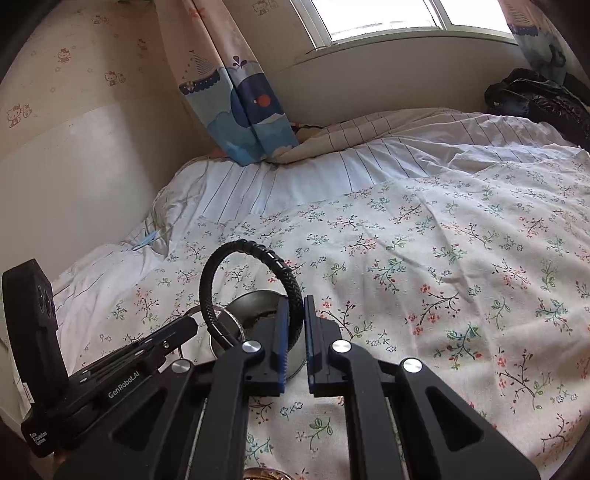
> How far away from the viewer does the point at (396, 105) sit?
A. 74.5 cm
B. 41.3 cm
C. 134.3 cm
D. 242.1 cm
A
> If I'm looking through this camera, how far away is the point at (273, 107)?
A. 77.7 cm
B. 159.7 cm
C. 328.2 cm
A
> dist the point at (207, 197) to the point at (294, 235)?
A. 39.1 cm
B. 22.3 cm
A
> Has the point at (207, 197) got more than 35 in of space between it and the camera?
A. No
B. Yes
A
